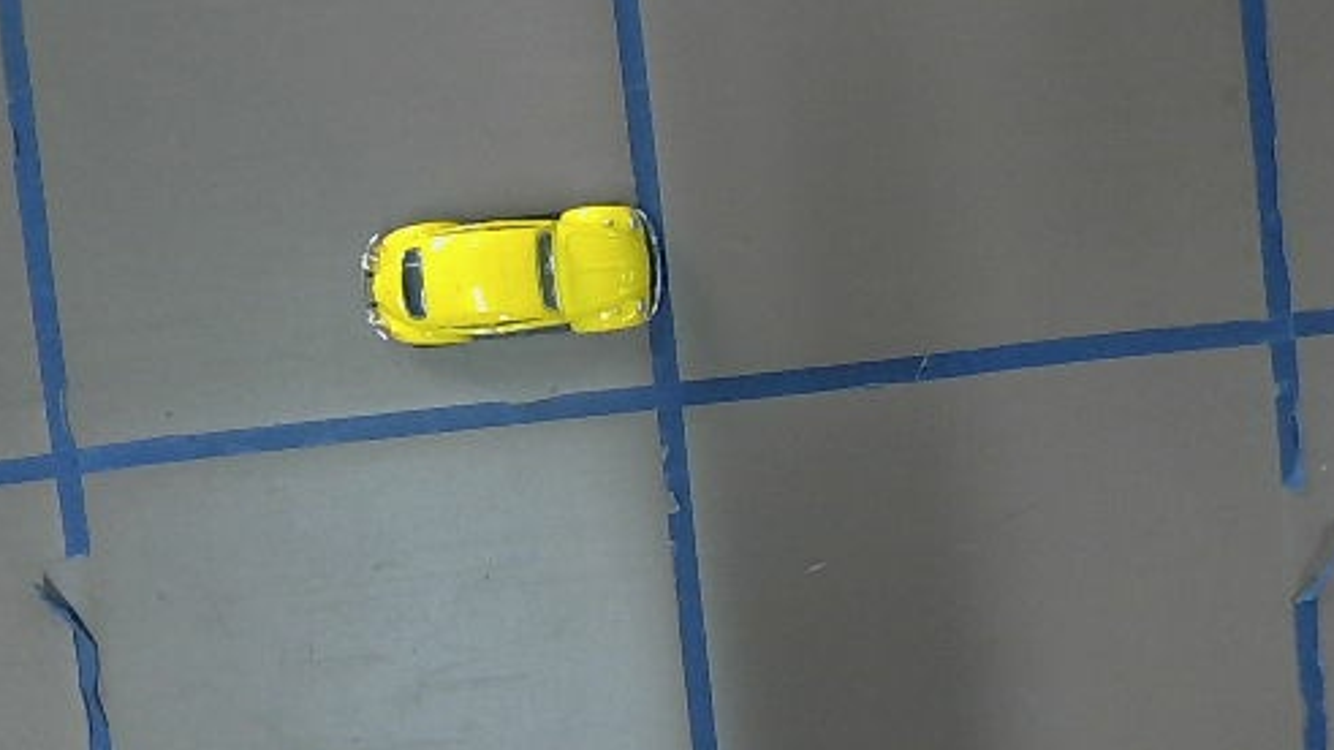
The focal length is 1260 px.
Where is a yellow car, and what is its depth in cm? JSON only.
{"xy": [446, 283], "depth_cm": 45.9}
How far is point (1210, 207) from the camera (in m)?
0.493
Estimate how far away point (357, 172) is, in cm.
49.6
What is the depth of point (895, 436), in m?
0.498
